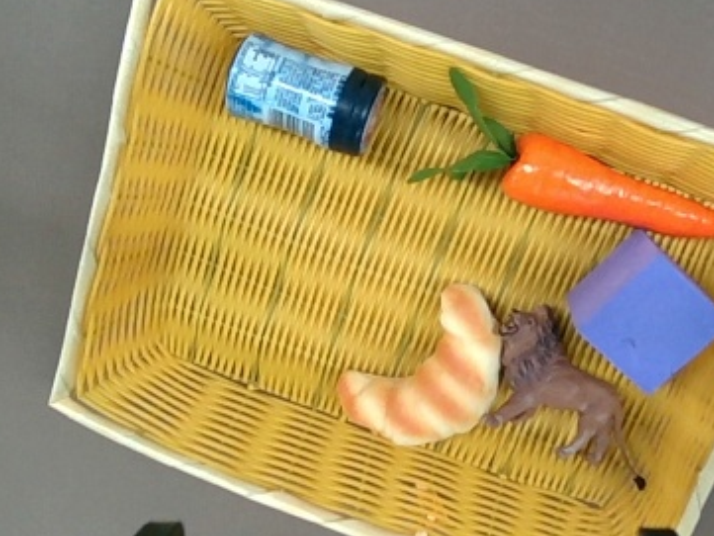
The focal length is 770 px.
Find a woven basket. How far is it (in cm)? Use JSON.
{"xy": [129, 202], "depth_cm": 44.4}
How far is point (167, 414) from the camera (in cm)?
47.7
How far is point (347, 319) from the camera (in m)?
0.50
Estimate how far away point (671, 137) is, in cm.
39.6
